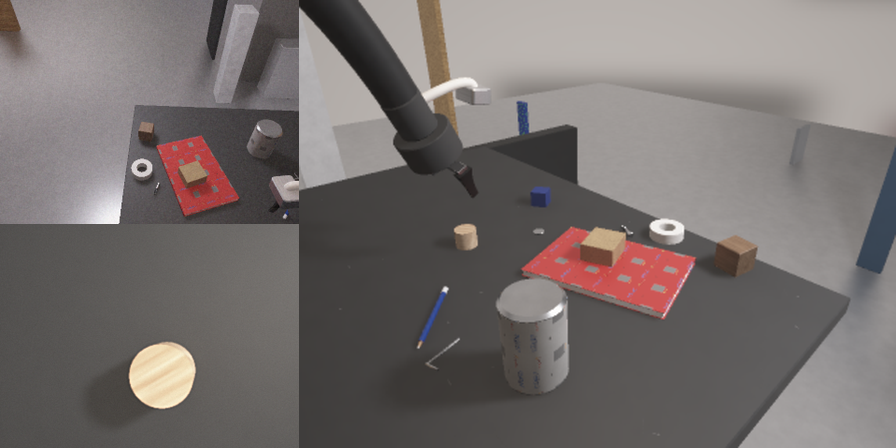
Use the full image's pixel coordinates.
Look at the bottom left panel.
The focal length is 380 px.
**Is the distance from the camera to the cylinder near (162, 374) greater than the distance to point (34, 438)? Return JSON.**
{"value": false}

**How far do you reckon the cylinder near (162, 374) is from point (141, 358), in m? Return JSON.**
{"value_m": 0.015}

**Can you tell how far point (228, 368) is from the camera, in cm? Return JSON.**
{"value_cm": 24.2}

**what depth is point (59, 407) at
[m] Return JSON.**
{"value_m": 0.261}

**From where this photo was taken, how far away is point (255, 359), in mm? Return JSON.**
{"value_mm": 240}

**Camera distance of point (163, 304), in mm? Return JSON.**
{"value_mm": 248}

